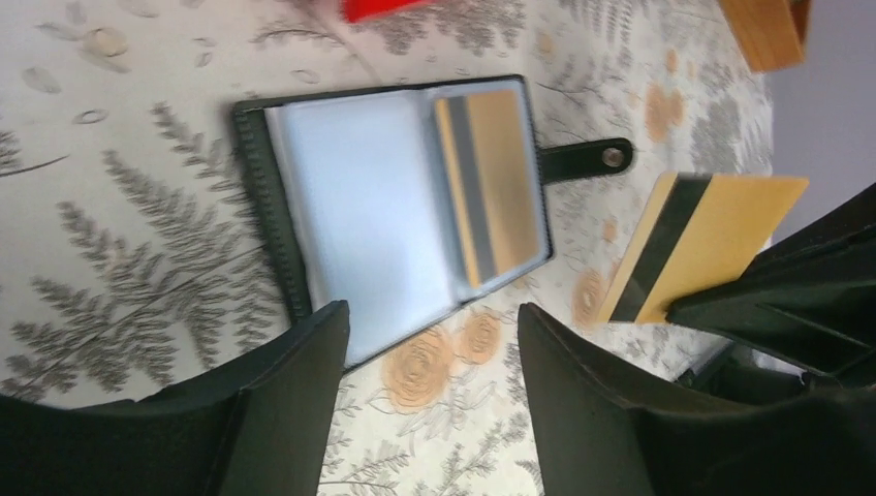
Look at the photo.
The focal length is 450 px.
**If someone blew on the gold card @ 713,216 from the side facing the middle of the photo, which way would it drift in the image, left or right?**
right

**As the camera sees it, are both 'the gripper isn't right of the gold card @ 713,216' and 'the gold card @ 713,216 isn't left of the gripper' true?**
yes

